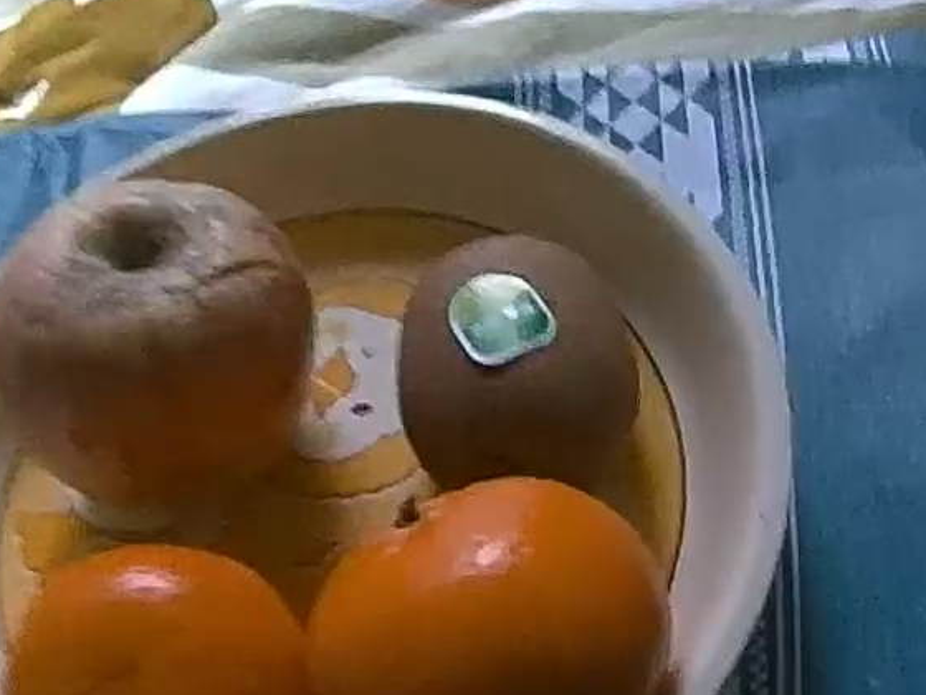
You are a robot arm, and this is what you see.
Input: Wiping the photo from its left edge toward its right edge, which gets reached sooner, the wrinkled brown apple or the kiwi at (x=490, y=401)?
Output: The wrinkled brown apple
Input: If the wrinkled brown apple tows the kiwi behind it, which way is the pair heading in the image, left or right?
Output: Left
